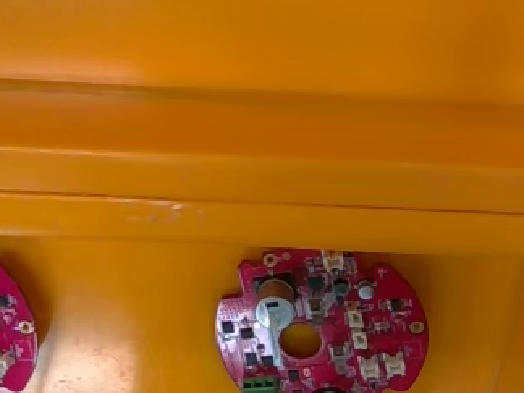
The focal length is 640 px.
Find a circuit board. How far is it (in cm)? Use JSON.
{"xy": [287, 330], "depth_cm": 28.1}
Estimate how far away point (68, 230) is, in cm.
19.9
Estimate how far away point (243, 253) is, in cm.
27.4
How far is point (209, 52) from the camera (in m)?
0.248
